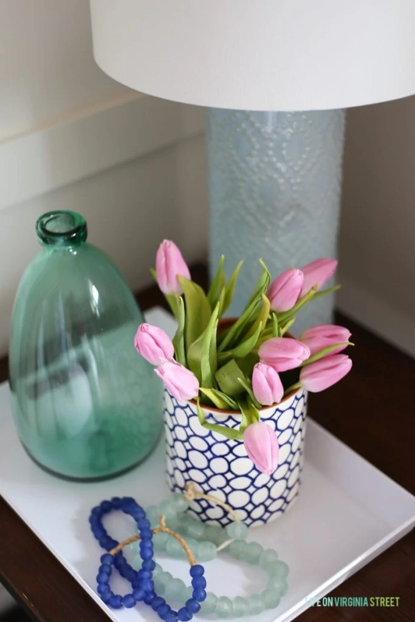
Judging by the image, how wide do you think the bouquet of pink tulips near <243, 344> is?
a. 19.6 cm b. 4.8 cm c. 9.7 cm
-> a.
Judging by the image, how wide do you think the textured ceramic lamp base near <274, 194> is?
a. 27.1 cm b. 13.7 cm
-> b.
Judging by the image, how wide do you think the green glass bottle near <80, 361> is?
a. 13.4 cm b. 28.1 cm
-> a.
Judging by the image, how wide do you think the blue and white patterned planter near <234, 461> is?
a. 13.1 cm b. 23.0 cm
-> a.
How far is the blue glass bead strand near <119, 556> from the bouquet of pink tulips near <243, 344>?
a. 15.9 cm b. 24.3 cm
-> b.
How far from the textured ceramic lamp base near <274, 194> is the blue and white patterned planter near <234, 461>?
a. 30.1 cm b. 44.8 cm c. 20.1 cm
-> a.
